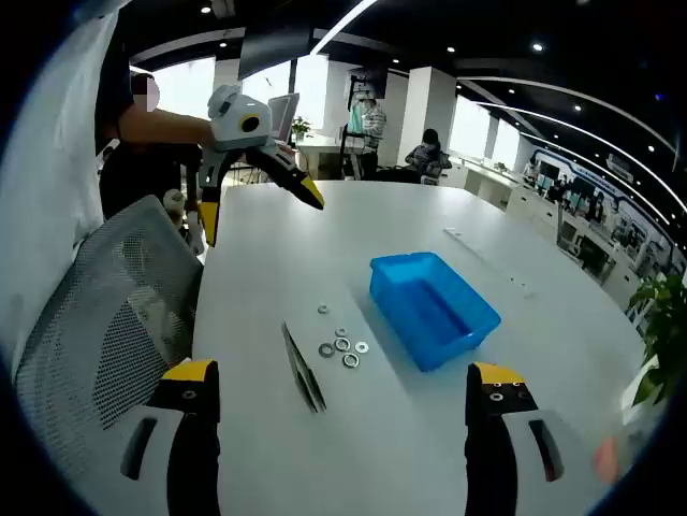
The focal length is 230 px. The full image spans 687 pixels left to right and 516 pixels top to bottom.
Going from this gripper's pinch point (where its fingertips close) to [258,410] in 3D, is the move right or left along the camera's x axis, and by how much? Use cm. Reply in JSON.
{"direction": "left", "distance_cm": 8.8}

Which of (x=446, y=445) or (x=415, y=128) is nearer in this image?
(x=446, y=445)

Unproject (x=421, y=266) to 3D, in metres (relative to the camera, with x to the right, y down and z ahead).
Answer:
(0.125, 0.003, 0.361)

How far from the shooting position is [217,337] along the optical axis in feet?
0.77

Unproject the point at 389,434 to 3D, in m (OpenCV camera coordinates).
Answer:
(0.041, 0.162, 0.169)

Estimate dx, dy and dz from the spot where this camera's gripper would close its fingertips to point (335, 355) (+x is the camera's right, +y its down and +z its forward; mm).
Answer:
(-15, 42, 118)

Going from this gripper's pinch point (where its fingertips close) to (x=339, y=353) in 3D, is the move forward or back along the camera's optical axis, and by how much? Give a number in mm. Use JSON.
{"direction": "forward", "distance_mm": 121}

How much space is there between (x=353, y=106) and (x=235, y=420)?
85.65 inches

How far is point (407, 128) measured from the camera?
12.141ft

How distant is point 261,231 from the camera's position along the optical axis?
0.46m

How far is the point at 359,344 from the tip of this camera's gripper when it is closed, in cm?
13.8

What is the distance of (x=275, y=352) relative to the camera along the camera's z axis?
0.772ft

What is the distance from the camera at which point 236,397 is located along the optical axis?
7.10 inches

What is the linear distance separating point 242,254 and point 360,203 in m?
0.40

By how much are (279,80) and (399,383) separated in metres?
4.02

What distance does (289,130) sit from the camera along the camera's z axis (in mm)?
784

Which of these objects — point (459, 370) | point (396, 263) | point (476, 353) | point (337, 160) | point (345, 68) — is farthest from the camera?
point (345, 68)

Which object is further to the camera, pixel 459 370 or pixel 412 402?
pixel 459 370

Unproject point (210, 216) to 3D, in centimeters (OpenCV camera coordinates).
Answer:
(-14.8, -5.2, 21.4)

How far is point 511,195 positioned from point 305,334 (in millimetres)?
2851

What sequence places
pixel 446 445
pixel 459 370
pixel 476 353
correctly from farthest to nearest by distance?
1. pixel 476 353
2. pixel 459 370
3. pixel 446 445

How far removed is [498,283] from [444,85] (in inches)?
178.18

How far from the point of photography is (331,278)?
357 mm

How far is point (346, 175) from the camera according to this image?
95.28 inches

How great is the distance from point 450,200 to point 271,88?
11.312 ft

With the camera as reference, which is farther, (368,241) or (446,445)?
(368,241)

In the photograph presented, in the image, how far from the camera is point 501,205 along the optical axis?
108.53 inches
